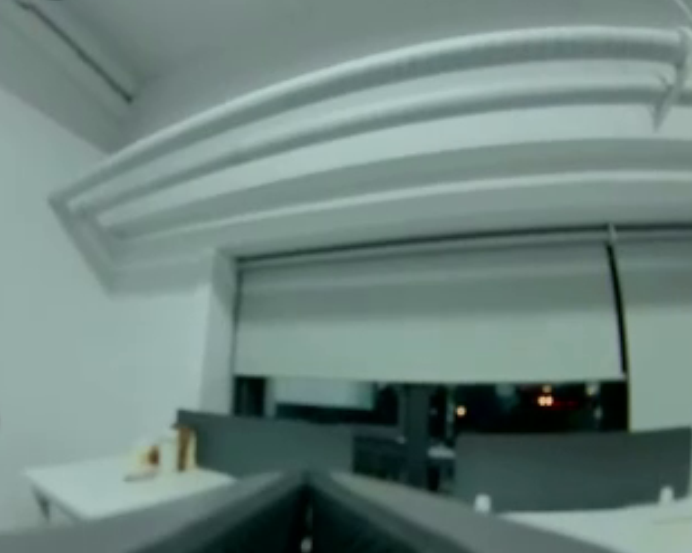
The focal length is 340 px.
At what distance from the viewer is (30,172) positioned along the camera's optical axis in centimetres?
132.6

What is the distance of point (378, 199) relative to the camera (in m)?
1.39

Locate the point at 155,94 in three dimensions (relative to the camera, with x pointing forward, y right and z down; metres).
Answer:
(2.119, -1.368, -1.390)

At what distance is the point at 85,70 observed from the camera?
1.79 metres

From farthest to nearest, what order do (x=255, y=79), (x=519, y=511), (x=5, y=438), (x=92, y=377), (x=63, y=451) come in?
(x=255, y=79)
(x=92, y=377)
(x=63, y=451)
(x=5, y=438)
(x=519, y=511)

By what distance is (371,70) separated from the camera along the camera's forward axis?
908 millimetres

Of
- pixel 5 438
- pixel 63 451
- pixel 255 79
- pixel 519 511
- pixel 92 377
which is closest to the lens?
pixel 519 511

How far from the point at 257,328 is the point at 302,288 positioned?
12.01 inches

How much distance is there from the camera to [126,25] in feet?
5.83

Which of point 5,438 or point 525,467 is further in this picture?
point 5,438

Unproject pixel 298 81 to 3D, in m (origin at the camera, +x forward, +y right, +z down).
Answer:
(0.980, -0.137, -0.615)

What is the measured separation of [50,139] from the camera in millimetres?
1450

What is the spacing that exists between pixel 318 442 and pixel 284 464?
16.2cm

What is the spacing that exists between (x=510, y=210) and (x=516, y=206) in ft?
0.10

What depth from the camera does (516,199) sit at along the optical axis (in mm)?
1209

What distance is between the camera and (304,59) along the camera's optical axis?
172.2cm

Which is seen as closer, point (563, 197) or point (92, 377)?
point (563, 197)

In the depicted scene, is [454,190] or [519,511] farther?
[454,190]

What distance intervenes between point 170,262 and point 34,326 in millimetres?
806

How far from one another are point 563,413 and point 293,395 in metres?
1.20

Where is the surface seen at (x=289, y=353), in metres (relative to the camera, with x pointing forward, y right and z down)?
(1.521, -0.263, 0.360)

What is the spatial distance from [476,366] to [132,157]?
5.388 feet

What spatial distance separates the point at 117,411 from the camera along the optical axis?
1.50 metres
